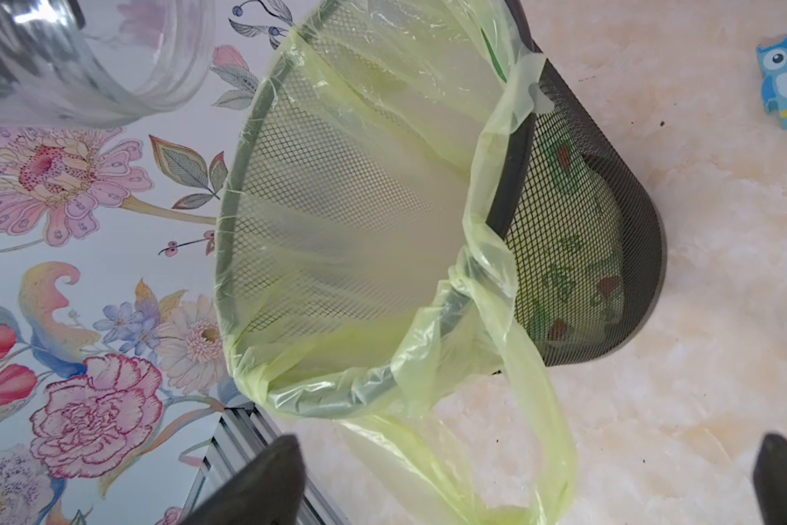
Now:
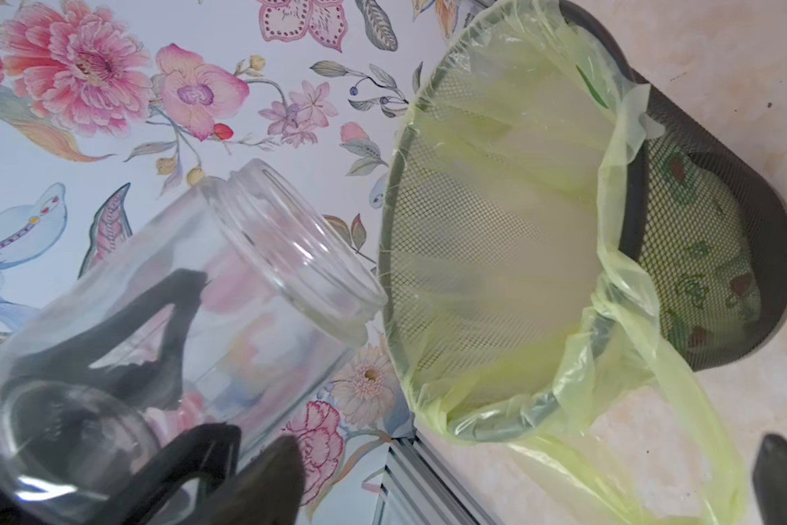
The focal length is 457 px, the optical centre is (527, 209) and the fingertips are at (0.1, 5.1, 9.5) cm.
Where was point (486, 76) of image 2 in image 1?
[384, 19]
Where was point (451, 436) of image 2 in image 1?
[272, 408]
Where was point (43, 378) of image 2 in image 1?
out of view
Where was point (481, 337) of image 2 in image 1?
[335, 305]
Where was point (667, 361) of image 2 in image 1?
[516, 346]
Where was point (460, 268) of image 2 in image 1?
[325, 227]
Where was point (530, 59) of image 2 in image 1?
[435, 13]
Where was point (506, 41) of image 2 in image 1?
out of view
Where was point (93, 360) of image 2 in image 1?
out of view
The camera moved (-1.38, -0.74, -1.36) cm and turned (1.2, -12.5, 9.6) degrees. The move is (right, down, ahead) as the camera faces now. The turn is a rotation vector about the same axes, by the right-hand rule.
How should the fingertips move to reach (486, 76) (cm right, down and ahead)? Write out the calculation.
Same point in image 1: (384, 19)
Lens distortion: small, but non-square pixels can throw off triangulation
Estimated depth ~ 31.5 cm
Right of the camera ~ -2.8 cm
Down from the camera ~ -8.5 cm
Offset = (right, down, depth) - fingertips = (-2.8, -8.5, 31.5) - (0.1, 5.1, 9.5) = (-2.9, -13.6, 22.0) cm
If I closed now, would that point be between the fingertips? no
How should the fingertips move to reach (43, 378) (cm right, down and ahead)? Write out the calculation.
Same point in image 1: out of view, so can't triangulate
Estimated depth ~ 13.1 cm
Right of the camera ~ -13.9 cm
Down from the camera ~ 4.6 cm
Offset = (right, down, depth) - fingertips = (-13.9, 4.6, 13.1) - (0.1, 5.1, 9.5) = (-14.0, -0.5, 3.6) cm
If I closed now, would that point be between the fingertips? no
